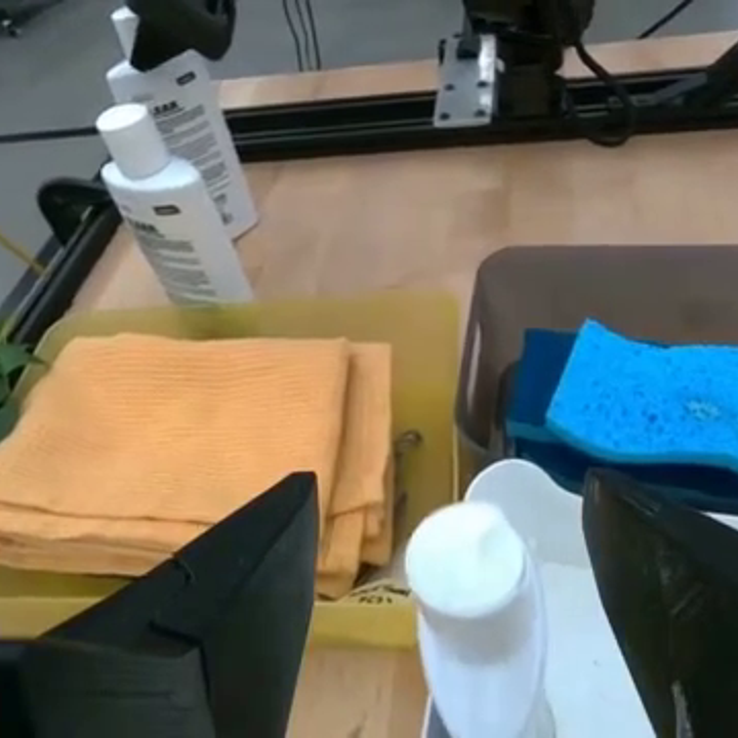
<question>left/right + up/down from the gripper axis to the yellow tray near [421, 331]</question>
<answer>right 1.0 centimetres; down 5.2 centimetres</answer>
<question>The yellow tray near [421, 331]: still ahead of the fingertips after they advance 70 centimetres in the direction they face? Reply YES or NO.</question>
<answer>NO</answer>
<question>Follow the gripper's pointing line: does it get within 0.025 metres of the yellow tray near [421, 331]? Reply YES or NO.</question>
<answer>NO</answer>
